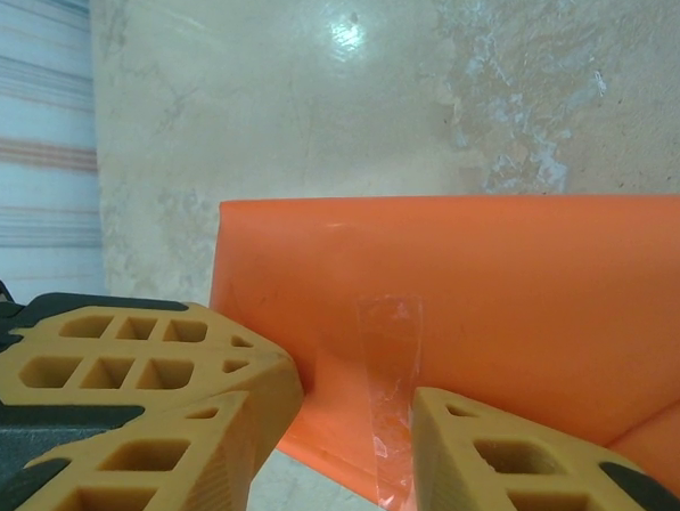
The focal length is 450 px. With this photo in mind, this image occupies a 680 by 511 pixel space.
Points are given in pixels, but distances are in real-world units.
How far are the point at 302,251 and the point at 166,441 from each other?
2.17 inches

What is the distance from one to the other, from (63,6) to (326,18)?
490 millimetres

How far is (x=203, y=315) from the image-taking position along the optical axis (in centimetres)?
12.1

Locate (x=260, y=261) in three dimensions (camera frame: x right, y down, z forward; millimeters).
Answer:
(-22, 2, 125)

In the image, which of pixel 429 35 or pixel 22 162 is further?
pixel 22 162

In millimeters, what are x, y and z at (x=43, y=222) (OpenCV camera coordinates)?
(-378, -41, 560)

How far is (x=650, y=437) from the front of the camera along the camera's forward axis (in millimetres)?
68

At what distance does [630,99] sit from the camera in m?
0.198

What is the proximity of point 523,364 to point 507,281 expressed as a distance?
1.5cm

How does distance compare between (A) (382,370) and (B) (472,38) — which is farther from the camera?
(B) (472,38)

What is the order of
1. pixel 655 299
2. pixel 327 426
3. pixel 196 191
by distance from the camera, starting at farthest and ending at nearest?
pixel 196 191, pixel 327 426, pixel 655 299

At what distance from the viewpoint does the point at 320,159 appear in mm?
318

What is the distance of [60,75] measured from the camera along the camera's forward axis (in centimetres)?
58.6

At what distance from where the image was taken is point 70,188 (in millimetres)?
587

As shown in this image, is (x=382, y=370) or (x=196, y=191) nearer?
(x=382, y=370)

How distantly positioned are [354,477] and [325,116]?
0.838ft

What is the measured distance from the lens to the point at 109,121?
1.803ft

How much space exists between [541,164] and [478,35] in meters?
0.080

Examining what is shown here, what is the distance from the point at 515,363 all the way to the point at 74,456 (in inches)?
2.87

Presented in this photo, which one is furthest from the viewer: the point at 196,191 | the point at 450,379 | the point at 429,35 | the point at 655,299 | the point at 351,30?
the point at 196,191

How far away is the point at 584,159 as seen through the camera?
210 millimetres

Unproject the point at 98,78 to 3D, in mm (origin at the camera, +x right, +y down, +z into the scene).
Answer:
(-316, -231, 572)

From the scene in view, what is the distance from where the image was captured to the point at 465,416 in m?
0.080
